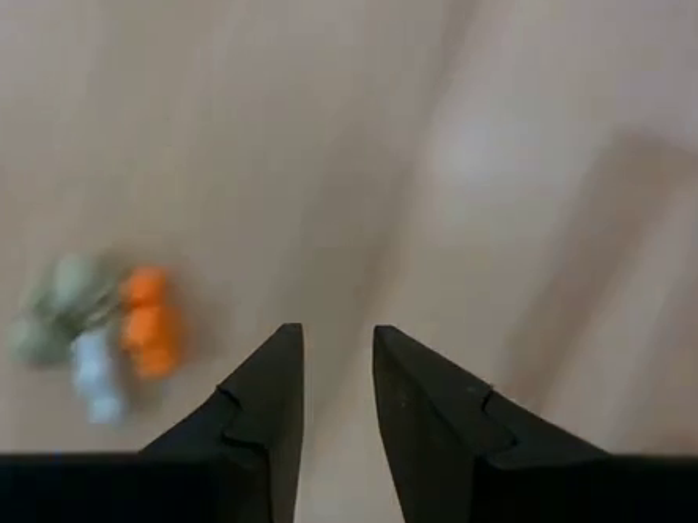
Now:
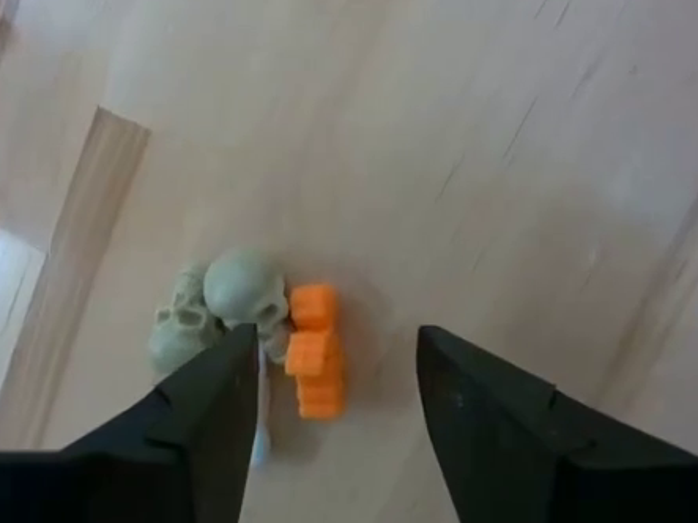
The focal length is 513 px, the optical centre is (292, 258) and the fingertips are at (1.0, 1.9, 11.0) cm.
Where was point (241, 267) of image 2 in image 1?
[80, 268]
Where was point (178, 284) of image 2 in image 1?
[31, 286]
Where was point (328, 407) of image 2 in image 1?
[161, 366]
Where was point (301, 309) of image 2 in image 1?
[134, 294]
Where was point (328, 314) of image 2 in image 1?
[156, 294]
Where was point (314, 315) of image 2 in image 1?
[143, 298]
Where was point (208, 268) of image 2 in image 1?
[55, 273]
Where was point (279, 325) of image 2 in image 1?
[114, 310]
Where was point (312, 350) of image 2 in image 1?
[142, 324]
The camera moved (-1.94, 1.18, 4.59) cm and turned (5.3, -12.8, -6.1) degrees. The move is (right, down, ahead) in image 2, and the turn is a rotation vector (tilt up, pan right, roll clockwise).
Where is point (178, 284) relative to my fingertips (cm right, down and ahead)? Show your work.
Match in image 1: (31, 286)
Lens distortion: small
Corrected for the turn = (31, 286) rotated by (-5.3, 12.8, 6.1) degrees = (157, 310)
Shift in y = 310 - 284 = 26 px
Pixels from centre = 310 - 258 = 52 px
Depth = (focal length × move down - pixels from centre × move ahead) / shift = (513 × 1.18 - 52 × 4.59) / 26 = (605.34 - 238.68) / 26 = 366.66 / 26 = 14.1 cm
Right of the camera = (x - centre x) × depth / focal length = (178 - 292) × 14.1 / 513 = -3.1 cm
Down from the camera = (y - centre y) × depth / focal length = (284 - 258) × 14.1 / 513 = 0.7 cm
Offset = (right, down, depth) - fingertips = (-3.1, 0.7, 14.1) - (1.0, 1.9, 11.0) = (-4.1, -1.2, 3.1) cm
Between the fingers? no
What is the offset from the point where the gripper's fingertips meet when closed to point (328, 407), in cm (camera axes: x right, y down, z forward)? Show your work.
Match in image 1: (161, 366)
Lens distortion: small
Corrected for the turn = (161, 366) rotated by (-5.3, 12.8, 6.1) degrees = (264, 404)
Shift in x = 264 - 328 = -64 px
Pixels from centre = 264 - 292 = -28 px
Depth = (focal length × move right - pixels from centre × move ahead) / shift = (513 × (-1.94) - (-28) × 4.59) / (-64) = (-995.22 - (-128.52)) / (-64) = -866.7 / (-64) = 13.5 cm
Right of the camera = (x - centre x) × depth / focal length = (328 - 292) × 13.5 / 513 = 0.9 cm
Down from the camera = (y - centre y) × depth / focal length = (407 - 258) × 13.5 / 513 = 3.9 cm
Offset = (right, down, depth) - fingertips = (0.9, 3.9, 13.5) - (1.0, 1.9, 11.0) = (-0.1, 2.0, 2.5) cm
Between the fingers? no
